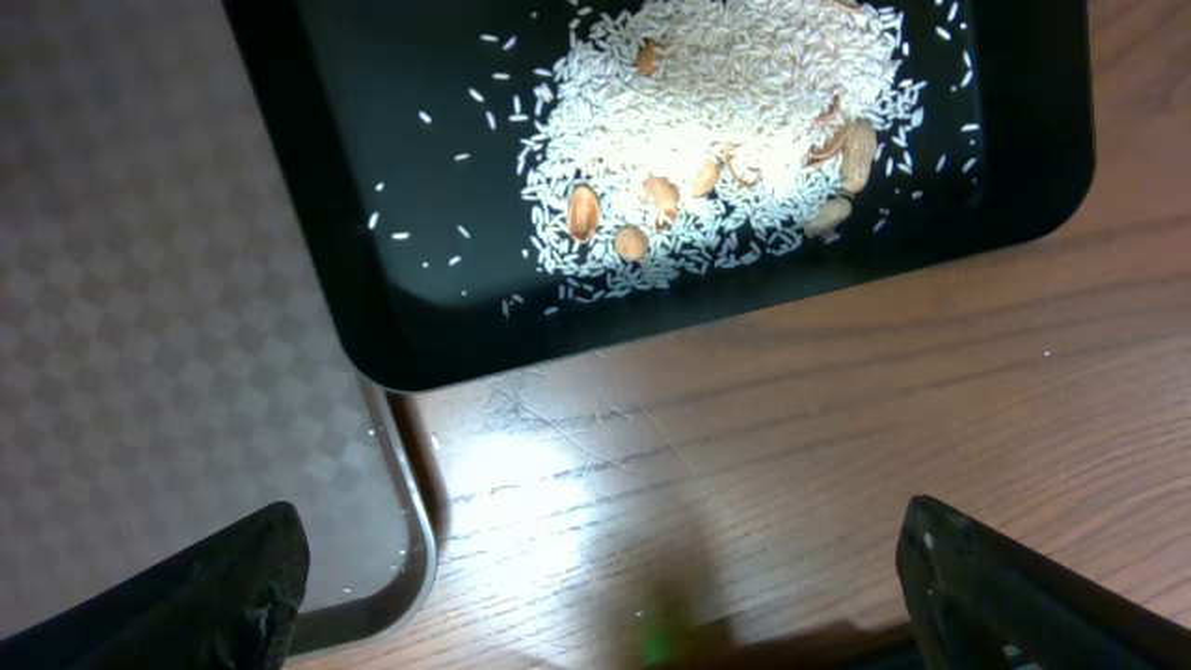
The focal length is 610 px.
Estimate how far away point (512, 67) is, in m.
0.23
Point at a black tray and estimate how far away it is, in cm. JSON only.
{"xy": [430, 300], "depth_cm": 24.9}
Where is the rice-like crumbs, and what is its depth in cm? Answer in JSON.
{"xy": [708, 131], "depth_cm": 23.6}
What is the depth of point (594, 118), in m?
0.23
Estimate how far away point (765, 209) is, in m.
0.24
